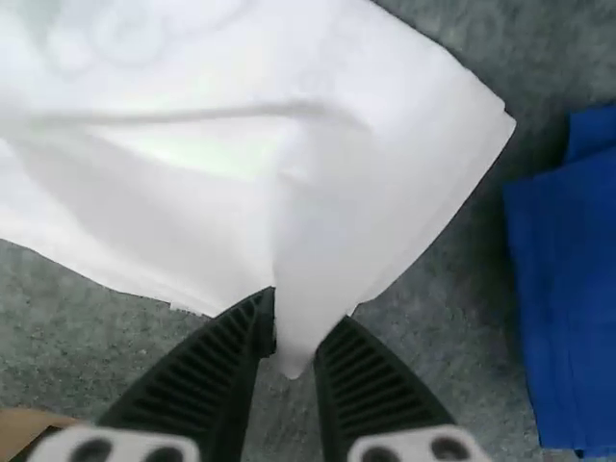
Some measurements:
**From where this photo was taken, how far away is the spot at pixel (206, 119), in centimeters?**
15.2 centimeters

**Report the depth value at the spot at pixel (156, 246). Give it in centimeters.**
16.1 centimeters

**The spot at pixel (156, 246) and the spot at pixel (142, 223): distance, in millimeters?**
10 millimeters

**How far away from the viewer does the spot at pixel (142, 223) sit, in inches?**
6.3 inches

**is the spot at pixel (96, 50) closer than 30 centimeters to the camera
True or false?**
true

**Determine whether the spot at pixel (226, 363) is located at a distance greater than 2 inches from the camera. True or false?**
true

